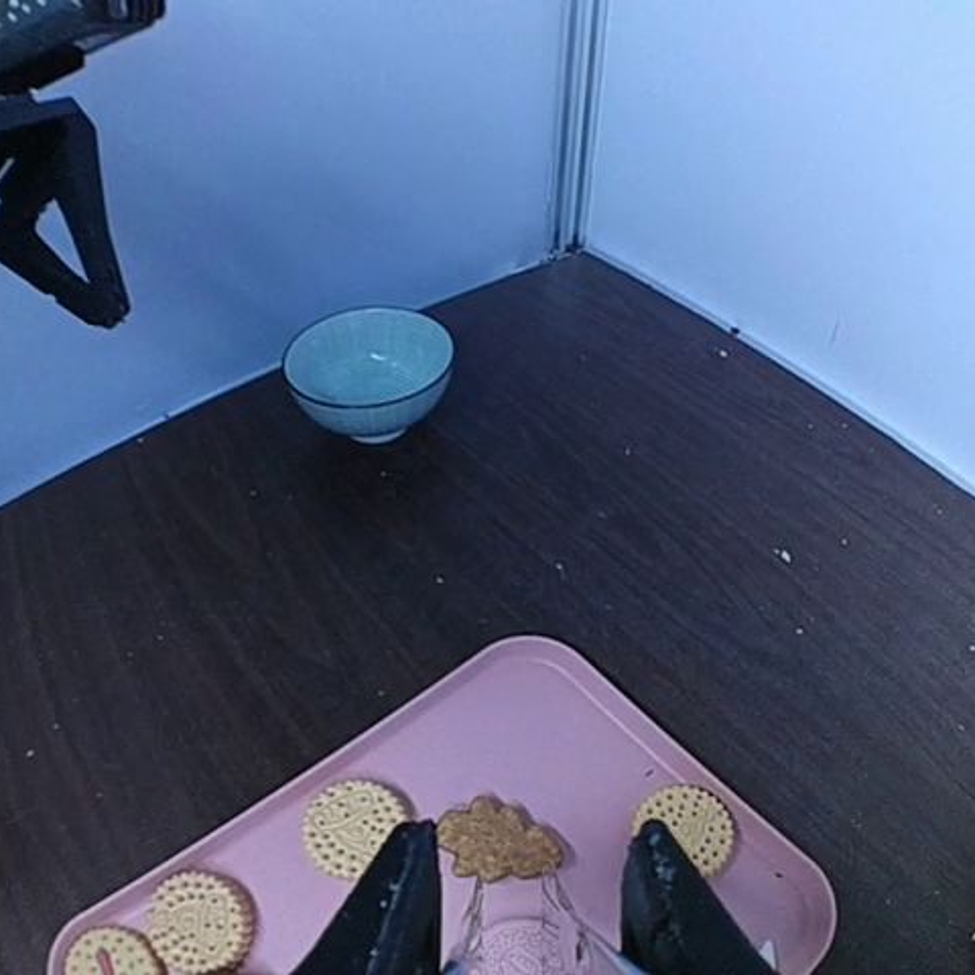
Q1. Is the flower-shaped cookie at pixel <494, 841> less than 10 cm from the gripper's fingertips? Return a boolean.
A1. False

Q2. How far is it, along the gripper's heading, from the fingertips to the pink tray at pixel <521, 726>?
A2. The pink tray: 18.2 cm.

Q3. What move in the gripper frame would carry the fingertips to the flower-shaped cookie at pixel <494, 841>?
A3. Go 1.3 cm to the left, 16.2 cm down and 12.1 cm forward.

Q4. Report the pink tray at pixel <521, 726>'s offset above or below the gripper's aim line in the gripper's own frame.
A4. The up/down move of the end effector in its own frame that lines it up with the pink tray at pixel <521, 726> is 14.8 cm down.

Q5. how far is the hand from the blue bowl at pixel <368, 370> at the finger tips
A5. roughly 41.4 cm

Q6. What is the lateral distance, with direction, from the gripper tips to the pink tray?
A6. About 0.2 cm to the left.

